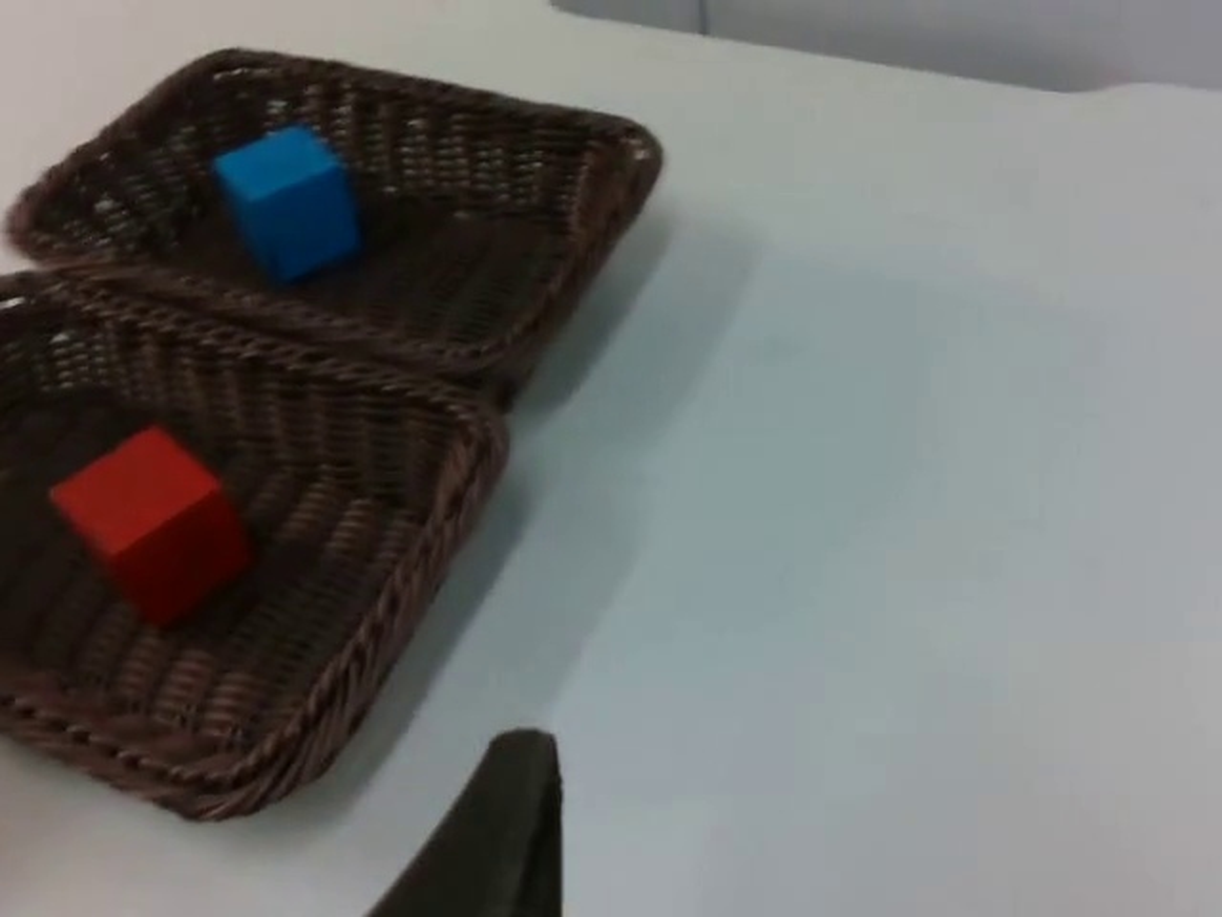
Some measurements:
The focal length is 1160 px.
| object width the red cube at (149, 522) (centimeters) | 5.1 |
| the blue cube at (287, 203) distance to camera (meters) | 0.573 |
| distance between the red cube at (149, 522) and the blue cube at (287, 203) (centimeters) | 20.3 |
